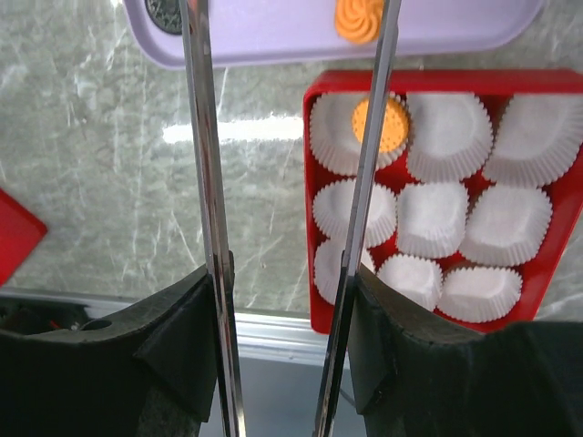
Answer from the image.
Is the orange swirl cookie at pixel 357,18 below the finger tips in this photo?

no

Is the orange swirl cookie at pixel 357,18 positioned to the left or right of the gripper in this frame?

right

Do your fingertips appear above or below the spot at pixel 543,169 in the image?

below

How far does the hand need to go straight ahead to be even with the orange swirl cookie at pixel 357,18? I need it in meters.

0.193 meters

